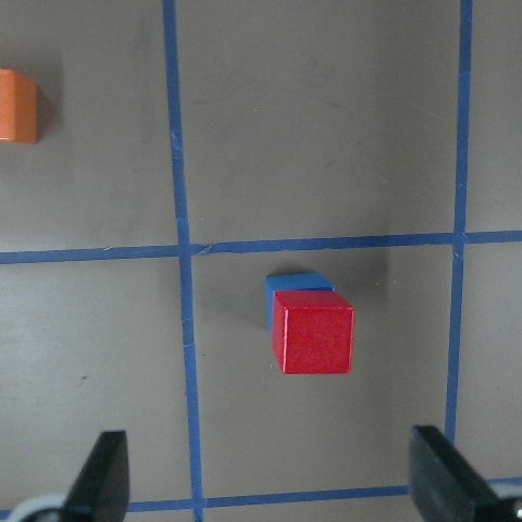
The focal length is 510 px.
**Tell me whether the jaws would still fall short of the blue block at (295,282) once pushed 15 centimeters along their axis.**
yep

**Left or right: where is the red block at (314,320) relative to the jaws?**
Right for the red block at (314,320).

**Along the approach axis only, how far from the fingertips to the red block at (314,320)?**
18.2 centimeters.

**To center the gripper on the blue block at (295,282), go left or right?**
From what I can see, right.

